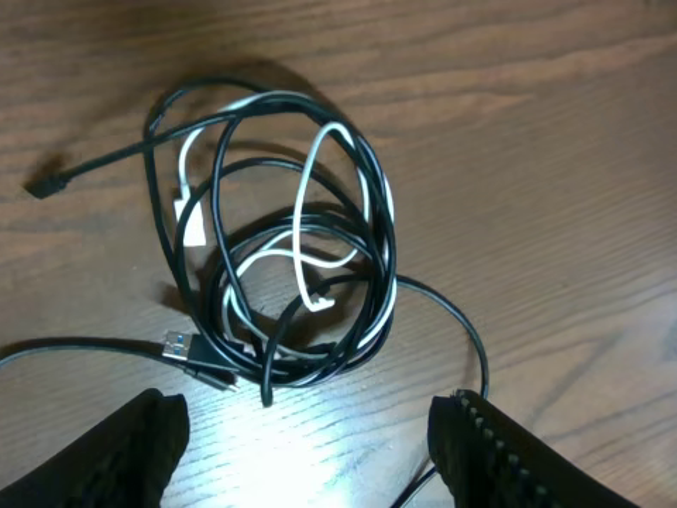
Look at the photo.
Input: Tell me by how much the spot at pixel 467,409 is farther from the camera than the spot at pixel 55,473.
a. 6.3 centimeters
b. 3.1 centimeters
Output: b
Input: please estimate depth for the spot at pixel 78,102
a. 14.3 centimeters
b. 22.6 centimeters
Output: b
Input: The spot at pixel 477,453 — depth?
a. 2.4 centimeters
b. 3.7 centimeters
c. 5.5 centimeters
d. 8.4 centimeters
Output: d
Input: what is distance of the spot at pixel 250,323 to the camera
a. 66.8 centimeters
b. 25.2 centimeters
c. 41.0 centimeters
Output: b
Input: Quick one: depth of the spot at pixel 75,249?
a. 23.3 centimeters
b. 14.1 centimeters
c. 38.4 centimeters
Output: a
